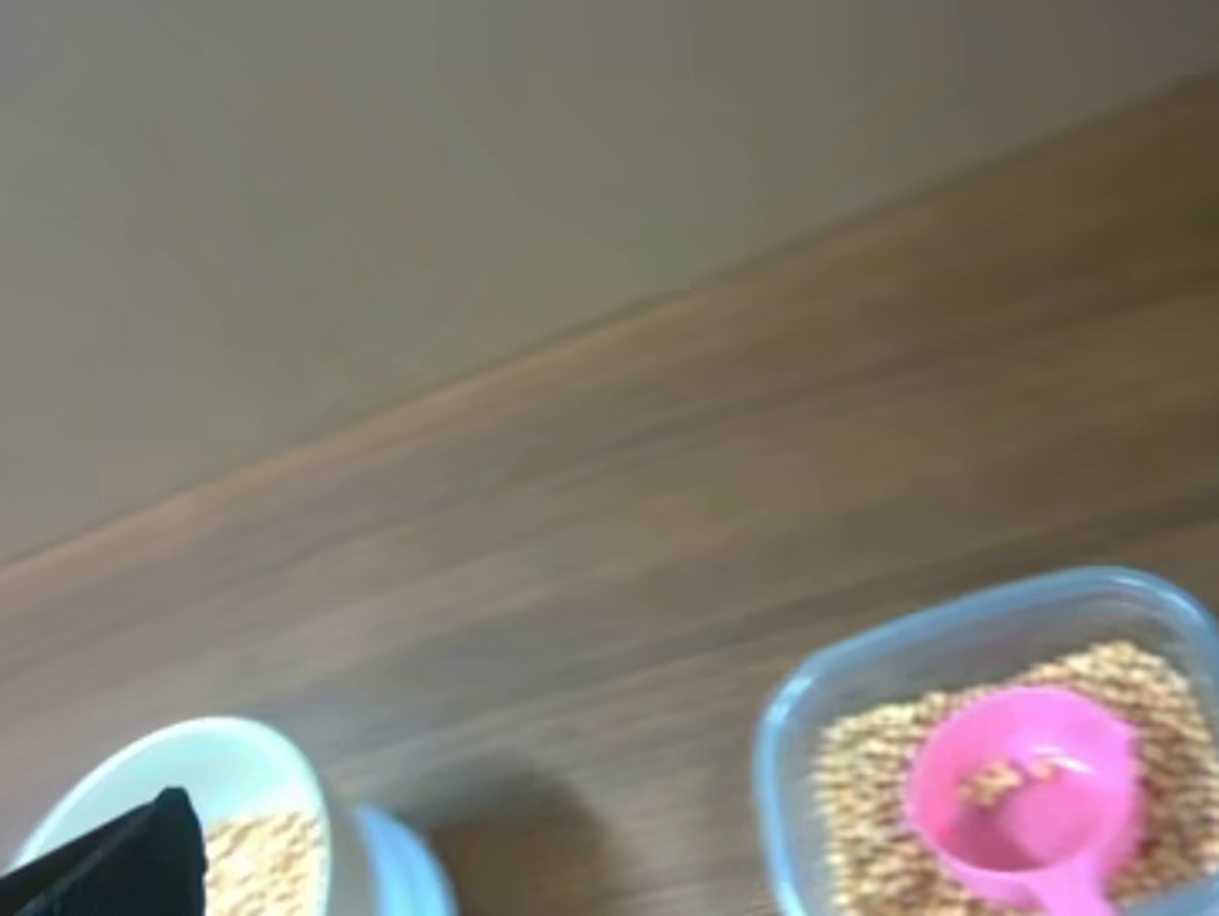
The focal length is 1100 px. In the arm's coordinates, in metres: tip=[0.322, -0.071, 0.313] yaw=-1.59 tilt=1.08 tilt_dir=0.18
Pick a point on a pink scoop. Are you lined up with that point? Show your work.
Pink scoop: at (1032, 833)
Where the gripper would land if it went straight down: below the image
Offset right in the image ≈ -0.003 m
Offset up in the image ≈ 0.087 m
Image right, in the arm's axes = (cos(yaw), sin(yaw)) = (cos(-1.59), sin(-1.59)) = (-0.019, -1.000)
Image up, in the arm's axes = (-sin(yaw), cos(yaw)) = (1.000, -0.019)
Move = offset right × image right + offset up × image up = -0.003 × (-0.019, -1.000) + 0.087 × (1.000, -0.019) = (0.087, 0.001) m
Goal = tip + move = (0.322, -0.071) + (0.087, 0.001) = (0.409, -0.070) m
Length of the move = √(0.087² + 0.001²) = 0.087 m
Lined up (within 0.02 m)? 0.087 ≥ 0.02, so no
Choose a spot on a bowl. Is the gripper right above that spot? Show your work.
Bowl: at (964, 644)
Where the gripper would land if it went straight down: below the image
Offset right in the image ≈ -0.014 m
Offset up in the image ≈ 0.146 m
Image right, in the arm's axes = (cos(yaw), sin(yaw)) = (cos(-1.59), sin(-1.59)) = (-0.019, -1.000)
Image up, in the arm's axes = (-sin(yaw), cos(yaw)) = (1.000, -0.019)
Move = offset right × image right + offset up × image up = -0.014 × (-0.019, -1.000) + 0.146 × (1.000, -0.019) = (0.146, 0.011) m
Goal = tip + move = (0.322, -0.071) + (0.146, 0.011) = (0.468, -0.060) m
Length of the move = √(0.146² + 0.011²) = 0.146 m
Lined up (within 0.02 m)? 0.146 ≥ 0.02, so no
